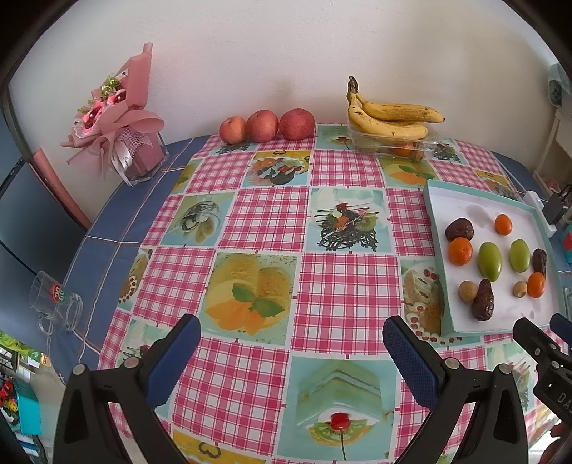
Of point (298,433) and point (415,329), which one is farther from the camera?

point (415,329)

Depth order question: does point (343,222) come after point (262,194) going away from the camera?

nope

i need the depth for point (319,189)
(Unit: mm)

334

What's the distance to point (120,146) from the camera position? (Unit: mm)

327

